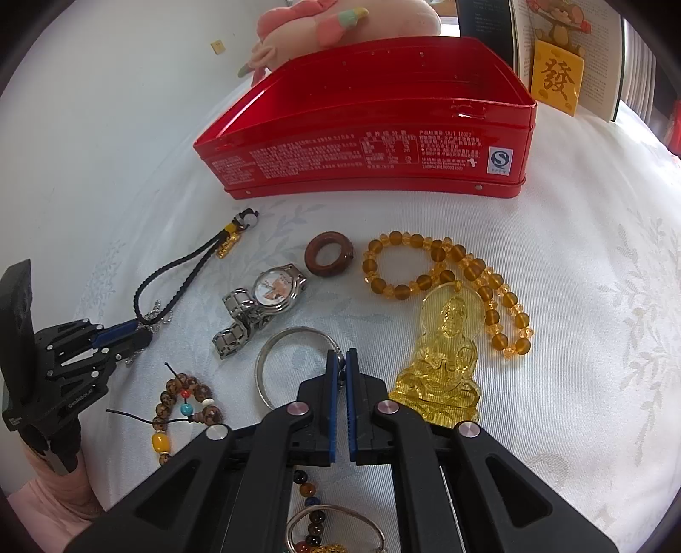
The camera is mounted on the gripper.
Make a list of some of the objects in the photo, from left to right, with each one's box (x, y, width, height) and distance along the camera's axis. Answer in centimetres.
- red metal box: [195, 37, 341, 162], 10.6 cm
- silver wristwatch: [213, 264, 94, 95], 14.9 cm
- silver bangle: [255, 327, 90, 83], 14.3 cm
- brown wooden ring: [305, 231, 49, 46], 14.9 cm
- amber bead necklace: [362, 231, 172, 127], 11.8 cm
- yellow buddha pendant: [389, 283, 91, 145], 10.7 cm

